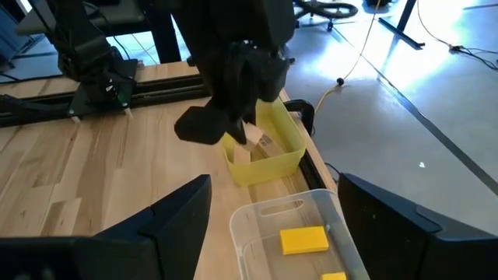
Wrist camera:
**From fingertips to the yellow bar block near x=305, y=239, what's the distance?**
Approximately 25.9 cm.

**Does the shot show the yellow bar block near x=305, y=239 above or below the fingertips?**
Below.

